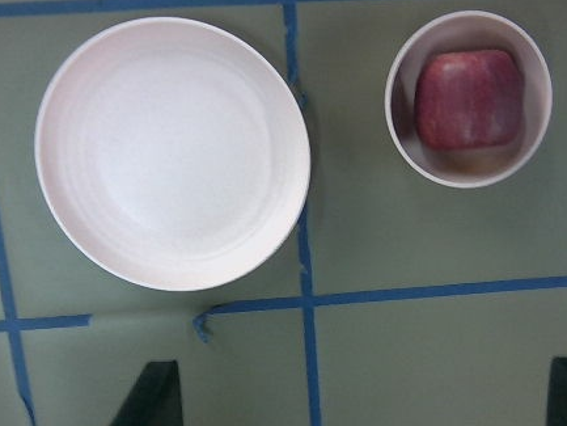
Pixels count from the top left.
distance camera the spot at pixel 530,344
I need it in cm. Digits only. 52.1
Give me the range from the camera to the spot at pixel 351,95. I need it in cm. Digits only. 47.3
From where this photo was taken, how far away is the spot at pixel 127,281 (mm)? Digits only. 496
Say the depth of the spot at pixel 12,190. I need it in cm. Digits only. 47.8
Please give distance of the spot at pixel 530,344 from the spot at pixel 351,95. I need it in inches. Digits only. 10.5
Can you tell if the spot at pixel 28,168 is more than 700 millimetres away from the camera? Nope
